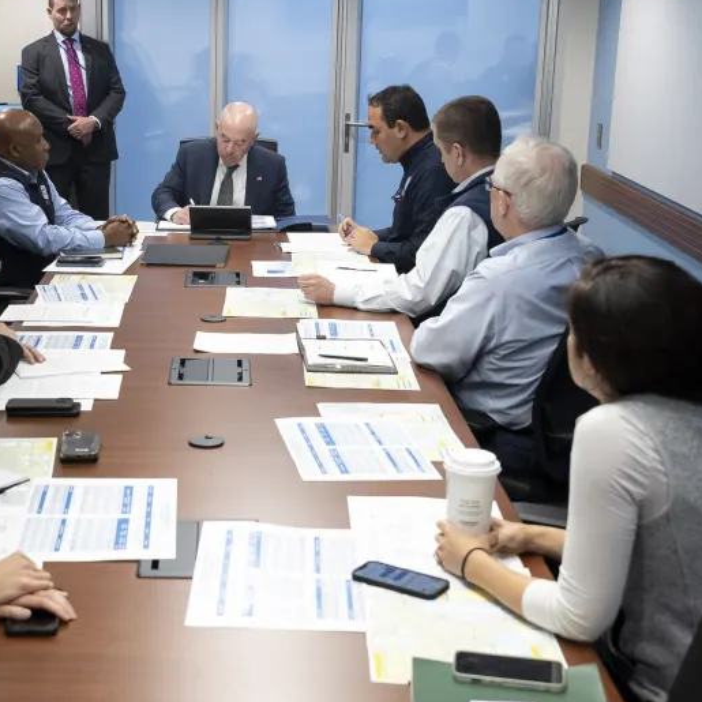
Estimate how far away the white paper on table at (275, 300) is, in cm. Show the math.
Endpoints: (222, 306), (316, 306)
Physical span ≈ 30.7 cm
Span in pixels = 316 - 222 = 94 px
Focal length ≈ 1240 px
Distance = focal length · physical span / span in pixels = 1240 · 30.7 / 94 = 405.0 cm
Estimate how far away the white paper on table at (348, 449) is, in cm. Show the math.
Endpoints: (276, 419), (438, 478)
Physical span ≈ 36.9 cm
Span in pixels = √((438 - 276)² + (478 - 419)²) = 172 px
Distance = focal length · physical span / span in pixels = 1240 · 36.9 / 172 = 266.0 cm
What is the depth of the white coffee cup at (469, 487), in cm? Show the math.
Endpoints: (480, 448), (465, 532)
Physical span ≈ 14.8 cm
Span in pixels = √((480 - 465)² + (532 - 448)²) = 85 px
Distance = focal length · physical span / span in pixels = 1240 · 14.8 / 85 = 215.9 cm
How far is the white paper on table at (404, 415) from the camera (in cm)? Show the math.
Endpoints: (321, 402), (448, 452)
Physical span ≈ 31.8 cm
Span in pixels = √((448 - 321)² + (452 - 402)²) = 136 px
Distance = focal length · physical span / span in pixels = 1240 · 31.8 / 136 = 289.9 cm
